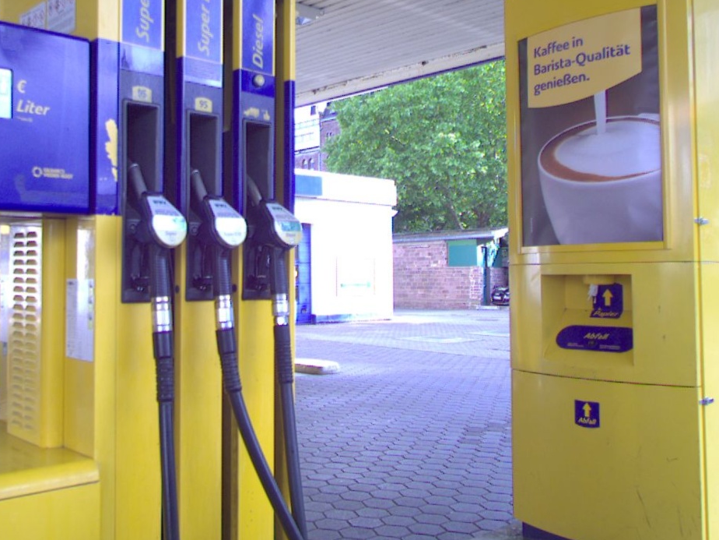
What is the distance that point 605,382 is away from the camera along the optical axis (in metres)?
11.6

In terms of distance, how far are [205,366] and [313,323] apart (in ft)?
41.8

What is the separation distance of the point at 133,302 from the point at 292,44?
1919 cm

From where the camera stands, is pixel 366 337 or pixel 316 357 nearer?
pixel 316 357

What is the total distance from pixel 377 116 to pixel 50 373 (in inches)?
1309

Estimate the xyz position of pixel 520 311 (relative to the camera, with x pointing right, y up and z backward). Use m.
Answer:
(0.77, -0.19, -3.96)

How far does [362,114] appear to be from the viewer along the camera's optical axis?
40.2 meters

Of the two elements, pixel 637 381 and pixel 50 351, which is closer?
pixel 50 351

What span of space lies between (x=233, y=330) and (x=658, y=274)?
7.57 metres

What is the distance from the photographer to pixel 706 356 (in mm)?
16457

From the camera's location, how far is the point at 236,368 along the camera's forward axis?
1051 centimetres

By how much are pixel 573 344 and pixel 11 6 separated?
18.4 metres

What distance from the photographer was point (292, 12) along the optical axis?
68.3 inches

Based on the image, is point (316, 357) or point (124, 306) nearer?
point (316, 357)

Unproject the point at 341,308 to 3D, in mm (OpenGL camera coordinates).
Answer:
(-629, -1154, -24360)

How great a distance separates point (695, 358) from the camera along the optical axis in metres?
16.0

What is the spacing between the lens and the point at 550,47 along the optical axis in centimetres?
380

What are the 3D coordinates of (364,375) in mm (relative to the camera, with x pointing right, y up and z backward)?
(43, -1415, -10947)

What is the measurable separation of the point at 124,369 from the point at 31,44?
10380 mm

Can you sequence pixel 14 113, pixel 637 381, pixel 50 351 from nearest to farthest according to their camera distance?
pixel 14 113 → pixel 50 351 → pixel 637 381

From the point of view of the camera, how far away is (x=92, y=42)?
1341mm

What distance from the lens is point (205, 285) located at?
20.5 meters

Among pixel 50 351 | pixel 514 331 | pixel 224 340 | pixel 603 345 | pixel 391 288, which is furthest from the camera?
pixel 391 288
